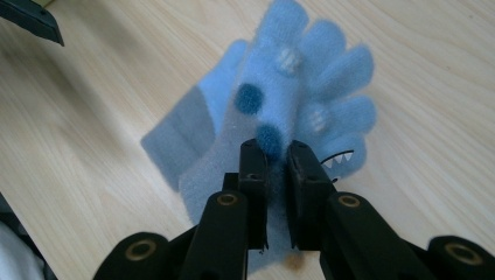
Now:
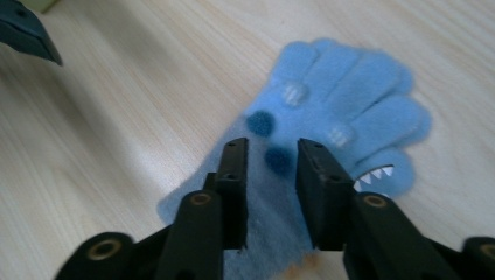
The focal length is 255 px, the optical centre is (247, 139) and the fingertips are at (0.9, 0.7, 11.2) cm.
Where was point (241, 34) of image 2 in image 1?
[188, 34]
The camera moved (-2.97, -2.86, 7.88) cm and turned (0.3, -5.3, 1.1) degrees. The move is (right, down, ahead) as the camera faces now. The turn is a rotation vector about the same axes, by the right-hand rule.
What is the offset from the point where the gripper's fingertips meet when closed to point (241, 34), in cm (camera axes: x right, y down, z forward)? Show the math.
Same point in image 1: (188, 34)
Lens distortion: small
Without the rotation = (188, 34) rotated by (-0.3, 5.3, -1.1) degrees = (211, 38)
Shift in x = 211 - 241 = -30 px
Pixels from centre = 211 - 247 = -36 px
Depth = (focal length * move right - pixels from centre * move ahead) / shift = (255 * (-2.97) - (-36) * 7.88) / (-30) = (-757.35 - (-283.68)) / (-30) = -473.67 / (-30) = 15.8 cm
Right of the camera = (x - centre x) * depth / focal length = (241 - 247) * 15.8 / 255 = -0.4 cm
Down from the camera = (y - centre y) * depth / focal length = (34 - 139) * 15.8 / 255 = -6.5 cm
From the fingertips = (right, down, depth) - fingertips = (-0.4, -6.5, 15.8) - (0.9, 0.7, 11.2) = (-1.3, -7.2, 4.6) cm
Is that point where the fingertips would close? no
